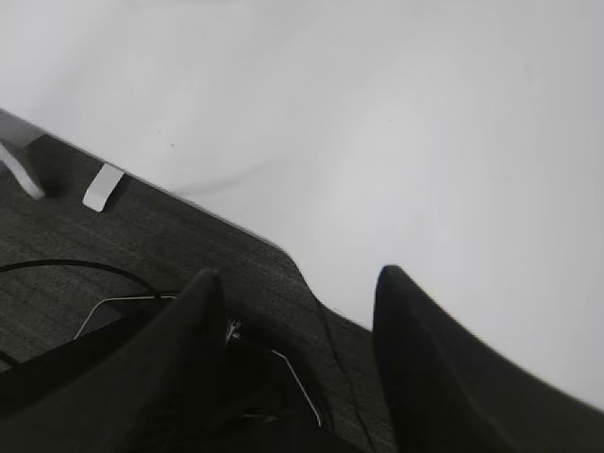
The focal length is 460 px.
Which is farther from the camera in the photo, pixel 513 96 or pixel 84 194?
pixel 84 194

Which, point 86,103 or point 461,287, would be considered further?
point 86,103

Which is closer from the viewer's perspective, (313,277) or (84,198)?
(313,277)

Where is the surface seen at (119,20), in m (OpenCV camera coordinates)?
(-0.171, -0.175, 0.431)

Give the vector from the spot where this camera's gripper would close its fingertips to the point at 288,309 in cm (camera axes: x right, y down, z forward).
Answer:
(-4.5, 26.3, 121.9)

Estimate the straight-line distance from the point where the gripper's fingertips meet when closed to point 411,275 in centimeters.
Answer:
19.0

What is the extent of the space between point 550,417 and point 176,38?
0.410 m

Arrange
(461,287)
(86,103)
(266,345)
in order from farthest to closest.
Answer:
1. (266,345)
2. (86,103)
3. (461,287)

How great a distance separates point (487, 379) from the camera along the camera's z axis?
0.071 metres

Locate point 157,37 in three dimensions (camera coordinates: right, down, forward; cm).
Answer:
(-13.0, -15.2, 41.3)

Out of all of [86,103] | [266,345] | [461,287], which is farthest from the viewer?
[266,345]

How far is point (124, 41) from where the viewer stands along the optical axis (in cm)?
42.3

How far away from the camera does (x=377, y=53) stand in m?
0.348

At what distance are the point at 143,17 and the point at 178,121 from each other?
0.124 metres

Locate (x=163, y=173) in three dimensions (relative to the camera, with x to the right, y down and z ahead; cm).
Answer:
(-11.0, -2.8, 36.3)

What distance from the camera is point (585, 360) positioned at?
273mm

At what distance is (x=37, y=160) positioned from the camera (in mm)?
1583

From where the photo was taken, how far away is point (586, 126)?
0.309 meters

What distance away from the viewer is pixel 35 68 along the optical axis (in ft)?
1.416

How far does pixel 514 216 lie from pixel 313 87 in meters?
0.168

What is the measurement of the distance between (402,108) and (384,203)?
0.238ft

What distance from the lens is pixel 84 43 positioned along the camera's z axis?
0.430 meters

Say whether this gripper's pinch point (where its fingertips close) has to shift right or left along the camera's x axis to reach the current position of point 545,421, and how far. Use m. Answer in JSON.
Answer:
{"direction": "right", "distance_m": 0.032}

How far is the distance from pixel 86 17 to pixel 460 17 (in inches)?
13.24

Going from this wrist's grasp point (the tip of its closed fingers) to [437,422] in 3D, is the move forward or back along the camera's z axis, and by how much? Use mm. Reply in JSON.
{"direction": "back", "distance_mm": 47}

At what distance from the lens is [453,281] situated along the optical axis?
292 millimetres

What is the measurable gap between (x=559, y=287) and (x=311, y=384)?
1098mm
